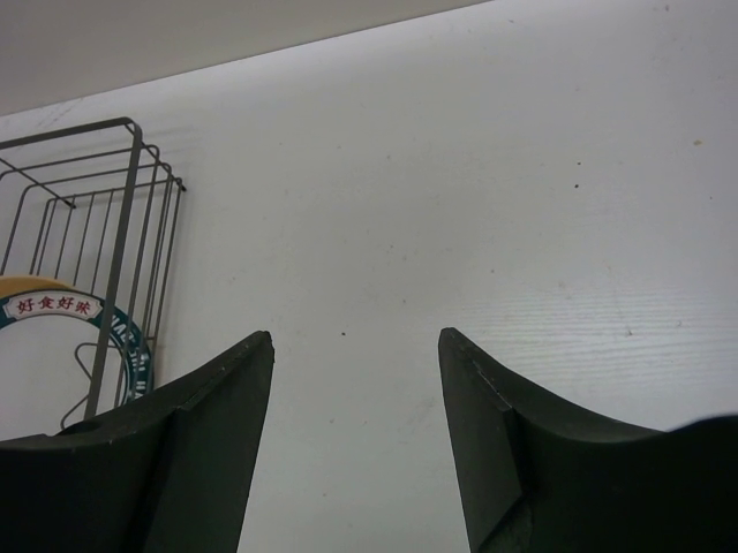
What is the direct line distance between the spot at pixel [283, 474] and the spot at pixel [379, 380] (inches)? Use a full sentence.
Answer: Measured point to point, the spot at pixel [283, 474] and the spot at pixel [379, 380] are 4.9 inches apart.
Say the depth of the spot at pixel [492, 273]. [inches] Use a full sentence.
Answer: The camera's distance to the spot at pixel [492, 273] comes out to 16.5 inches.
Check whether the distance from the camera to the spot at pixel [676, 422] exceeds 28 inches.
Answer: No.
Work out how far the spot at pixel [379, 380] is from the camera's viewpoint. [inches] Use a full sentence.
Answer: The camera sees the spot at pixel [379, 380] at a depth of 16.5 inches.
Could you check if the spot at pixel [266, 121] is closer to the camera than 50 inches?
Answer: Yes.
